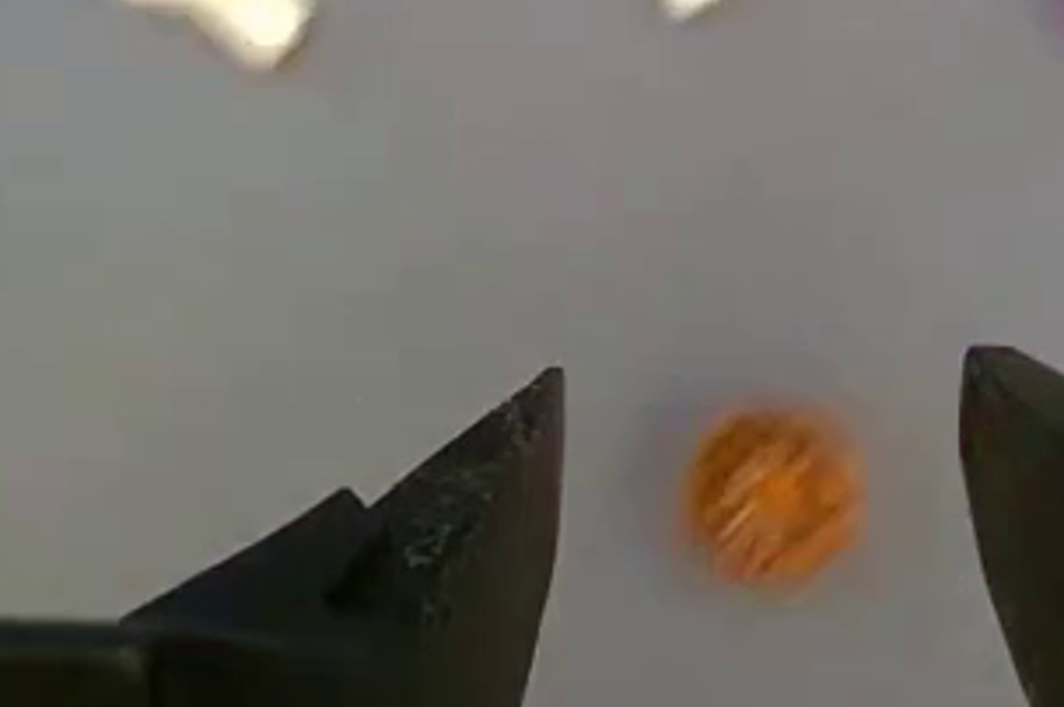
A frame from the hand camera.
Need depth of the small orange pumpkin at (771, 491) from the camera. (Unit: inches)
approx. 5.9 in
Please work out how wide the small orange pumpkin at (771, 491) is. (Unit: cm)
approx. 2.4 cm
